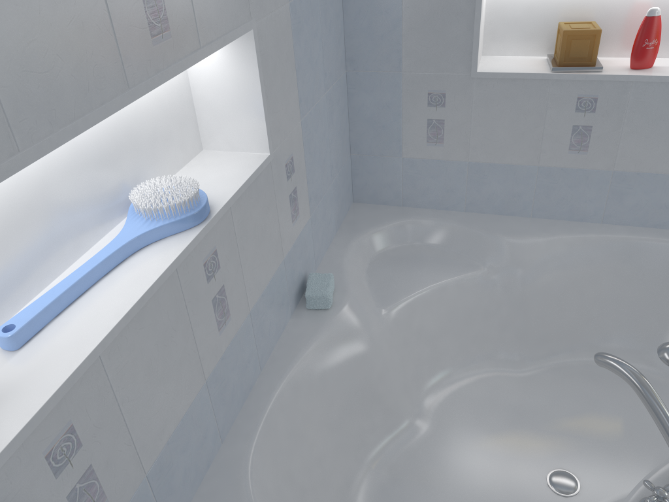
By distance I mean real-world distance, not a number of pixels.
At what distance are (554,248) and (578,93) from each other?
552mm

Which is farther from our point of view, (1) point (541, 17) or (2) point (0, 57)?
(1) point (541, 17)

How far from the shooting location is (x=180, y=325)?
1.19 metres

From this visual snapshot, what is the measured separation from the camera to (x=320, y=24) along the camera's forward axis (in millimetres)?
1816

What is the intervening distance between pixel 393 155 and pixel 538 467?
1.22 metres

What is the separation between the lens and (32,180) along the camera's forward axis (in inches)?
40.3

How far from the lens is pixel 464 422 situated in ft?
6.49

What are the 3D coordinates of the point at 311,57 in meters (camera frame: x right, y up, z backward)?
(-0.07, 0.59, -1.77)

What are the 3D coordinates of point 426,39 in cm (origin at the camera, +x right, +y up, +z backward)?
(32, 73, -200)

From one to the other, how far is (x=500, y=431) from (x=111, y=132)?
59.7 inches

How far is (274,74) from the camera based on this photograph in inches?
59.5

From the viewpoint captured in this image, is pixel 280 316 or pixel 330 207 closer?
pixel 280 316

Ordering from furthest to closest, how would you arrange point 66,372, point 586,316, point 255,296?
point 586,316, point 255,296, point 66,372

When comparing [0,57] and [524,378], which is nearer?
[0,57]

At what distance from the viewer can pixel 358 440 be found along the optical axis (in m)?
1.84

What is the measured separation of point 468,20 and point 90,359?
5.27 ft

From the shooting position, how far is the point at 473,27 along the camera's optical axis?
6.34 feet

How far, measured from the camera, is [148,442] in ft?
3.67

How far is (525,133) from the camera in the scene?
2076 millimetres

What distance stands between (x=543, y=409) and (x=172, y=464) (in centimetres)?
132

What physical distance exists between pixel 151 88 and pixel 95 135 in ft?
0.78

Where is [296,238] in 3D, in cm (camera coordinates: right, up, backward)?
(-12, 4, -181)

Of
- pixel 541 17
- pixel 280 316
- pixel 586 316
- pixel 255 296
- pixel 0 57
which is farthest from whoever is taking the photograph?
pixel 586 316
